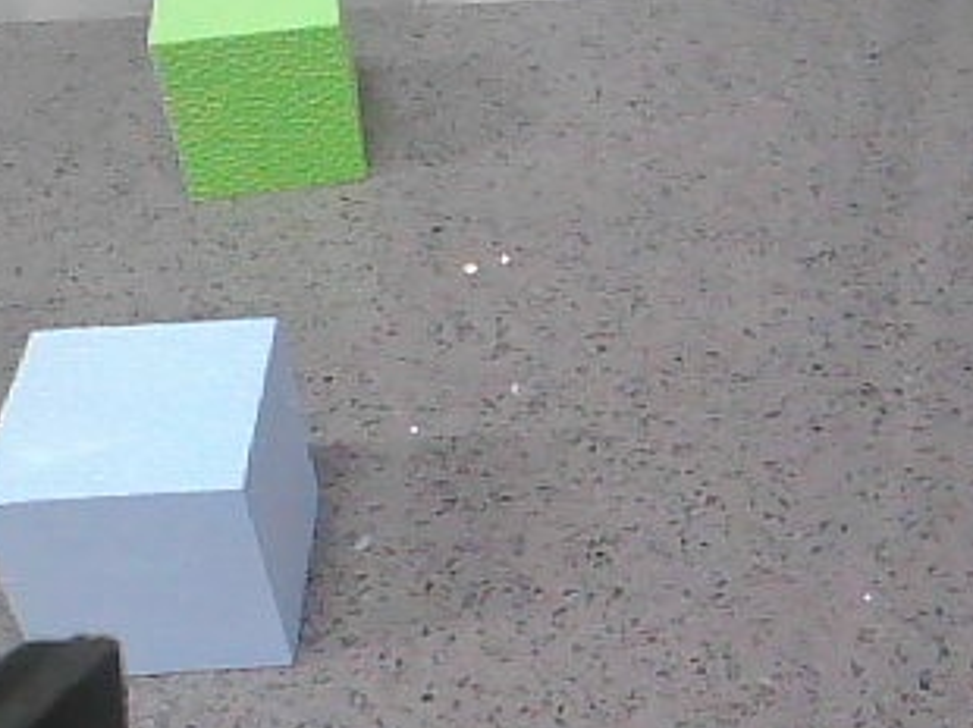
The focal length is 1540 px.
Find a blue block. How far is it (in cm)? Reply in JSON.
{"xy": [145, 487], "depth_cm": 33.4}
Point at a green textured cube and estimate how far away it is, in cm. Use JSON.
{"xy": [249, 48], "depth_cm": 49.7}
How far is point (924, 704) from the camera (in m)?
0.354
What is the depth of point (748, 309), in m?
0.468
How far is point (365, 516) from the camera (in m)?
0.410
